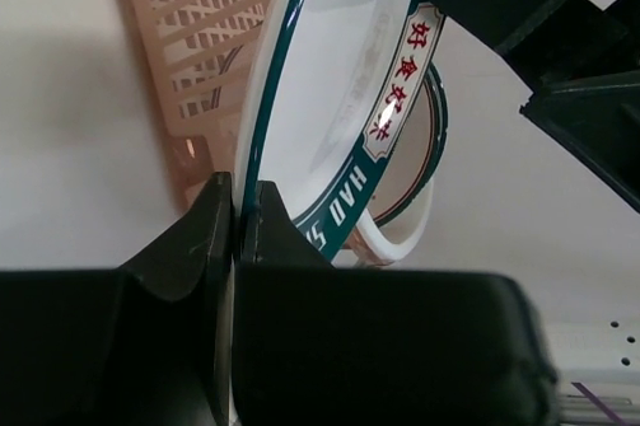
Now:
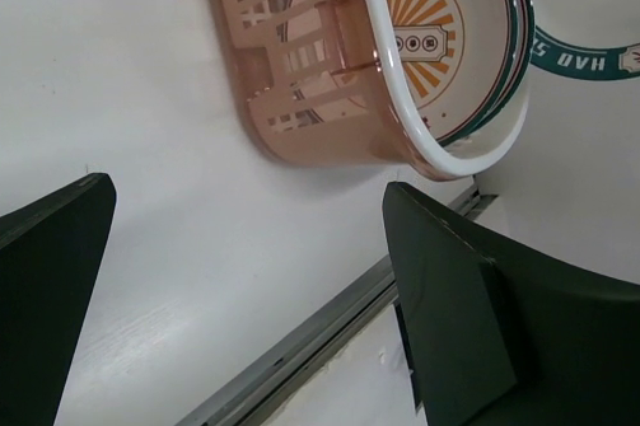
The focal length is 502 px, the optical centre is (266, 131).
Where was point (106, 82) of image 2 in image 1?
[41, 184]
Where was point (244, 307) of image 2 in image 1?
hidden
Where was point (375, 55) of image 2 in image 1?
hidden
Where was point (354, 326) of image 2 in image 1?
hidden
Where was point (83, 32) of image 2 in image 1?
[15, 131]
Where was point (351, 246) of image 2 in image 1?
hidden
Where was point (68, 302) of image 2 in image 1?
on the gripper
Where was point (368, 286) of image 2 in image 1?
hidden
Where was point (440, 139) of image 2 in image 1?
[373, 222]
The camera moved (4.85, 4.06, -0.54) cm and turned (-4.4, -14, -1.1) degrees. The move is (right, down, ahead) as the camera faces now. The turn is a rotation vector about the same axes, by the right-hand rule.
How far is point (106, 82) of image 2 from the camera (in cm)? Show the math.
Same point in image 1: (41, 184)
Lens distortion: small
With the camera's turn undone = (41, 184) rotated by (4.4, 14, 1.1) degrees = (176, 140)
Disparity in x = 176 − 106 = 70 px
Pixels from centre = 176 − 266 = -90 px
Depth = (focal length × move right − pixels from centre × move ahead) / disparity = (502 × 4.85 − (-90) × (-0.54)) / 70 = (2434.7 − 48.6) / 70 = 2386.1 / 70 = 34.1 cm
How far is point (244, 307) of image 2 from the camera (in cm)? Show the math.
Same point in image 1: hidden, so can't triangulate
Depth by eye ≈ 39.9 cm
